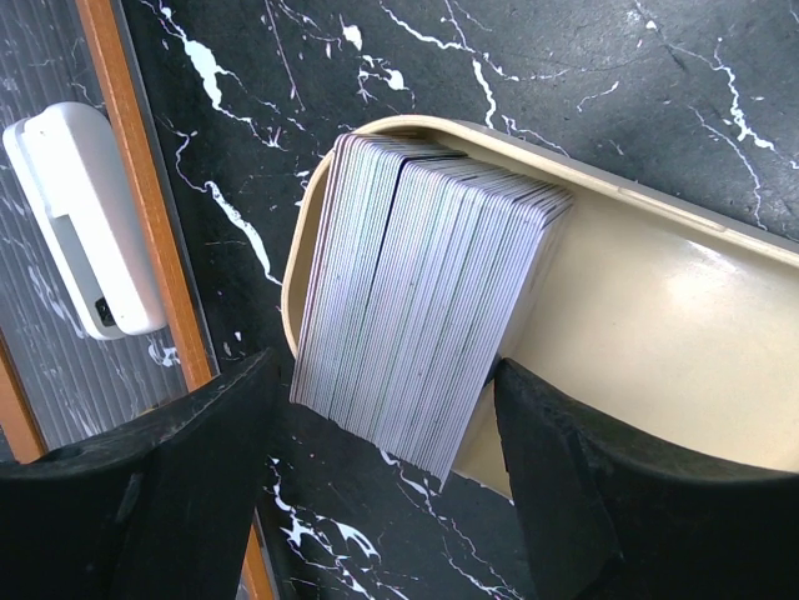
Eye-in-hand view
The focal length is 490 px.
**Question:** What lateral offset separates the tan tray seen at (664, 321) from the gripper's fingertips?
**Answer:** Should be 3.6in to the right.

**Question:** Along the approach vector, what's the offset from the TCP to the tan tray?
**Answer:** Roughly 0.6in.

